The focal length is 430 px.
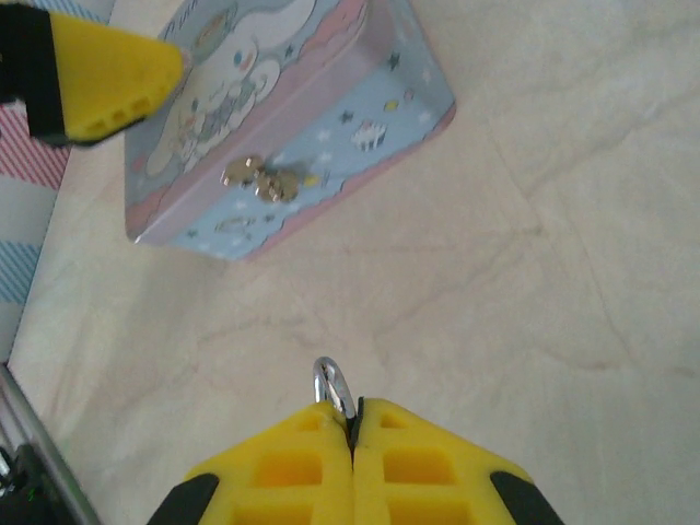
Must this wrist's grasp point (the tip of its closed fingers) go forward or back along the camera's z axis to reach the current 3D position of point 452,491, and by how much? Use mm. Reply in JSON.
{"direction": "back", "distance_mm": 34}

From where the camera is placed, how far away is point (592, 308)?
152mm

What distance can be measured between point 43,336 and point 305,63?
1.690 feet

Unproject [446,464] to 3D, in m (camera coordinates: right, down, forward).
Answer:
(0.016, 0.032, 0.068)

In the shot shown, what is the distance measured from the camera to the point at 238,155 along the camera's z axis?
18.6cm

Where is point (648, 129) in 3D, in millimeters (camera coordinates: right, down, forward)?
(108, -48, 152)

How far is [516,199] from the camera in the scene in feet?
0.582

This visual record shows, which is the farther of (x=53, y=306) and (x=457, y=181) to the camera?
(x=53, y=306)

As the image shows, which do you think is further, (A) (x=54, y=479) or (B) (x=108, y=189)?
(B) (x=108, y=189)

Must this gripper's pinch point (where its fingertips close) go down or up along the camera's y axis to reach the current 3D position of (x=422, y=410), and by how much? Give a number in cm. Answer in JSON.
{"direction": "down", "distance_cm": 2.8}

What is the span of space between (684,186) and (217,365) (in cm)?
26.0

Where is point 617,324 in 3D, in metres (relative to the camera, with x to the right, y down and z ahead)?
(0.094, 0.021, 0.146)

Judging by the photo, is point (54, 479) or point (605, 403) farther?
point (54, 479)

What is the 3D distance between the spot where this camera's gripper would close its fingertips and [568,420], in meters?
0.098

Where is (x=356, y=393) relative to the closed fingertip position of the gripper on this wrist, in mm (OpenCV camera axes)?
(4, 28, 116)

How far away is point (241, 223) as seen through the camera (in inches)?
9.30

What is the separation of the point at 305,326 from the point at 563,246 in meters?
0.137

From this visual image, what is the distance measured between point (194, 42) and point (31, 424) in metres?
0.471

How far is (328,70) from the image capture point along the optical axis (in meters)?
0.154

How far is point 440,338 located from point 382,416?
10.9cm

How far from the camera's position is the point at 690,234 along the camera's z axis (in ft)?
0.454

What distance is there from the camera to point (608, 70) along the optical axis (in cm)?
16.4

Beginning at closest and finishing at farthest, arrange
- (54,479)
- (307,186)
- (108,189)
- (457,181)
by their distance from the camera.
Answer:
(457,181), (307,186), (54,479), (108,189)

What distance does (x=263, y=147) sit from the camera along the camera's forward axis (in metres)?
0.184

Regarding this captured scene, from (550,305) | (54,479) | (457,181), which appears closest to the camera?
(550,305)

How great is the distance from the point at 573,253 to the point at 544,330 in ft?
0.102

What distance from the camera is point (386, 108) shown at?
0.182m
